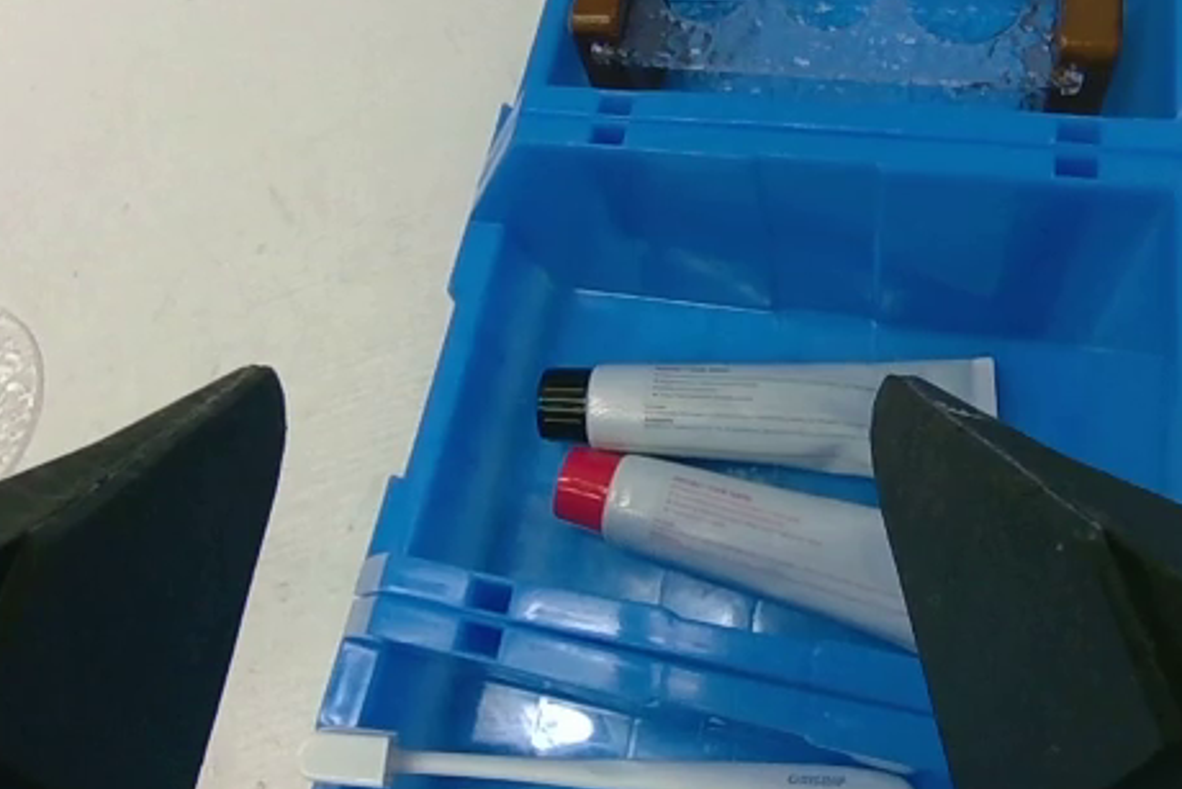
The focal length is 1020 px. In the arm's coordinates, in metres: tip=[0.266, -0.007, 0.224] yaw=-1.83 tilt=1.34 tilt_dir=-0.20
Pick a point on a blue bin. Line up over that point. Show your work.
Blue bin: at (856, 206)
Going straight down, the gripper lands at: (740, 610)
Error right in the picture ≈ 0.051 m
Error up in the picture ≈ 0.108 m
Picture right, in the arm's axes = (cos(yaw), sin(yaw)) = (cos(-1.83), sin(-1.83)) = (-0.256, -0.967)
Picture up, in the arm's axes = (-sin(yaw), cos(yaw)) = (0.967, -0.256)
Move = error right × picture right + error up × picture up = 0.051 × (-0.256, -0.967) + 0.108 × (0.967, -0.256) = (0.091, -0.077) m
Goal = tip + move = (0.266, -0.007) + (0.091, -0.077) = (0.357, -0.084) m
Distance to move = √(0.091² + (-0.077)²) = 0.119 m
Lined up before the move (within 0.02 m)? 0.119 ≥ 0.02, so no
